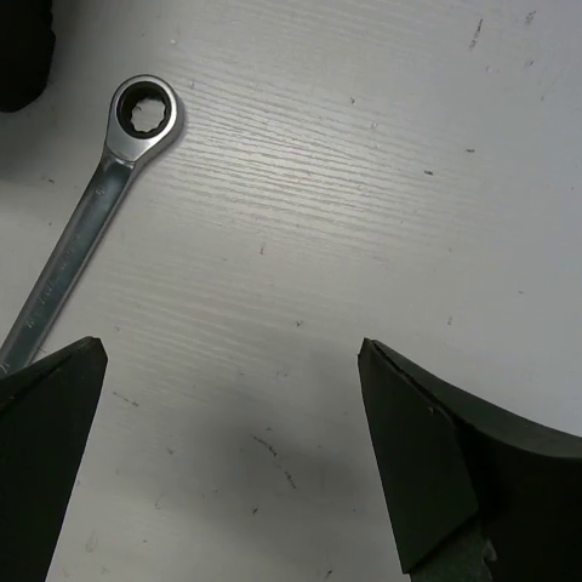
is the small wrench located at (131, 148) on the gripper's right side
no
How much does the wrist need to advance for the fingertips to be even with the small wrench, in inches?
5.1 inches
